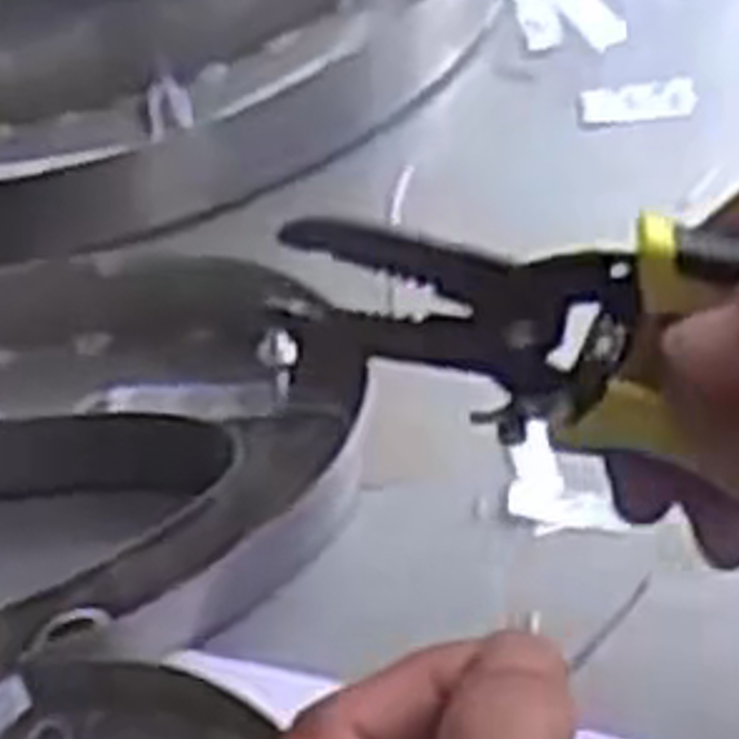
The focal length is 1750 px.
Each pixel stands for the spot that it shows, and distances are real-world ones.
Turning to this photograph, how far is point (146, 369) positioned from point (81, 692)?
11.6 centimetres

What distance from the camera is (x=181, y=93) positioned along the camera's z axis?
2.021 feet

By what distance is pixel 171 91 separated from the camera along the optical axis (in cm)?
61.6

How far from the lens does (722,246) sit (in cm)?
35.7

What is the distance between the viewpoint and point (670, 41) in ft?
2.108

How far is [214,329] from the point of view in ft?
1.892

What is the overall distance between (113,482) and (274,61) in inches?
6.79

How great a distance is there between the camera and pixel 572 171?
2.030 ft

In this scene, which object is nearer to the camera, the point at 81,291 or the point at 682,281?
the point at 682,281

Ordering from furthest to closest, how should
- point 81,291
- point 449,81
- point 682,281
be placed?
point 449,81 > point 81,291 > point 682,281

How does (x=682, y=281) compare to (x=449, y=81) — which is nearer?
(x=682, y=281)

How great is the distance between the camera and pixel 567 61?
2.092 feet

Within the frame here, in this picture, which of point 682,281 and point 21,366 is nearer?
point 682,281

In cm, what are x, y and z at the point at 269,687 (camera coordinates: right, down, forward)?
(-3.1, 9.9, 53.5)

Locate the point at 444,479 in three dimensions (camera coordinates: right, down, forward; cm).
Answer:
(2.4, 3.6, 56.2)

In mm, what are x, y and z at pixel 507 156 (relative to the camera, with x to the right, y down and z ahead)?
(48, -74, 623)

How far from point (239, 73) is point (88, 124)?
5.6 cm

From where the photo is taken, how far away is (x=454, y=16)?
0.638 meters

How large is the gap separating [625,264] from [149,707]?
232 millimetres

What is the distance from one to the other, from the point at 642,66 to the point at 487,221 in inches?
3.21

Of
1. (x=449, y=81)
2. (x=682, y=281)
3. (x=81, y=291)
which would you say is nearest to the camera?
(x=682, y=281)

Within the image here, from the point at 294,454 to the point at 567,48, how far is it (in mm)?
191

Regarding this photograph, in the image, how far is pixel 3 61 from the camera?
62.6 centimetres
